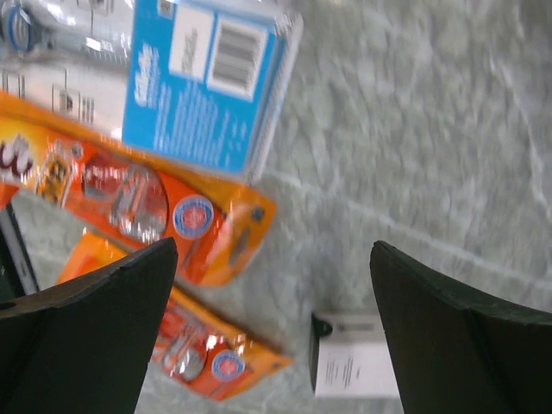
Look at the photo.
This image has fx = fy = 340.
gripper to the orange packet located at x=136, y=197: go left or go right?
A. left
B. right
A. left

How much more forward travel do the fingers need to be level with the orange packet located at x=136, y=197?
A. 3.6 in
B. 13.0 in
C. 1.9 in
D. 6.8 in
C. 1.9 in

